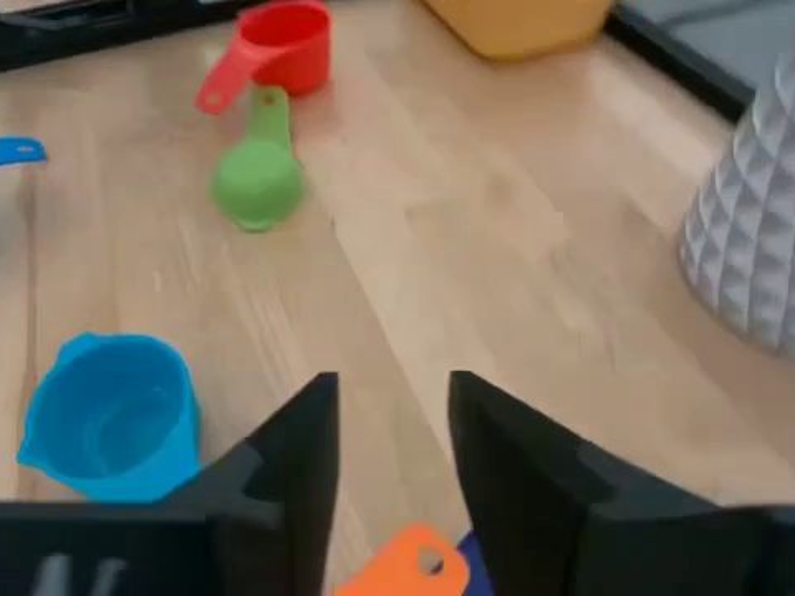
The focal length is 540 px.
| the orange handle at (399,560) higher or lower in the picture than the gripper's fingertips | lower |
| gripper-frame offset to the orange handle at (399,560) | 0.014 m to the right; 0.121 m down; 0.073 m forward |
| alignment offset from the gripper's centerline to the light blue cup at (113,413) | 0.124 m to the left; 0.090 m down |
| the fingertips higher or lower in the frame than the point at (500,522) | higher |
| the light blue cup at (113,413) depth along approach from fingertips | 0.135 m |
